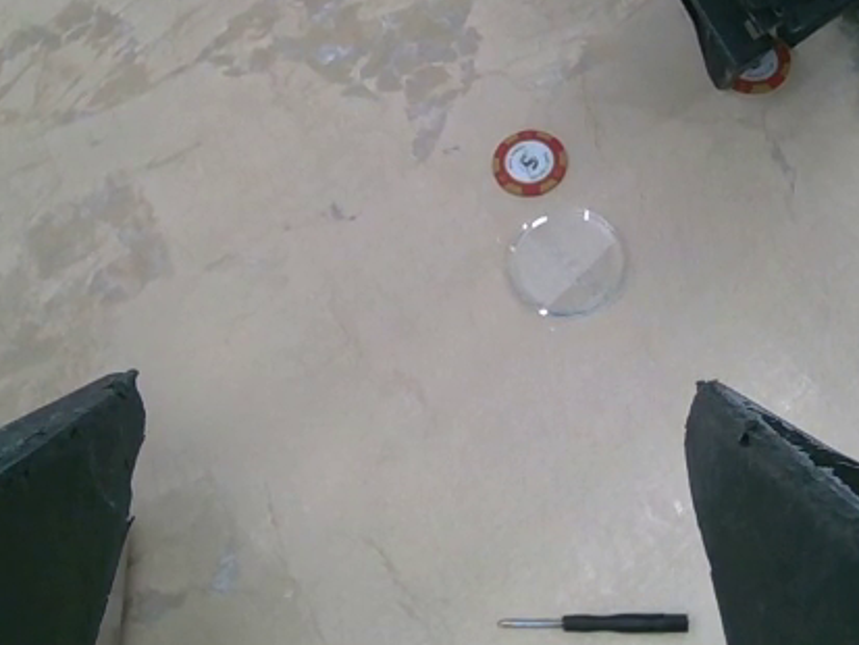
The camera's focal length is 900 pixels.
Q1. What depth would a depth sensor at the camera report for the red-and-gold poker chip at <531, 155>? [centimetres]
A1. 48.4 centimetres.

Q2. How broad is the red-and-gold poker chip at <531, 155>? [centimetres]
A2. 3.9 centimetres.

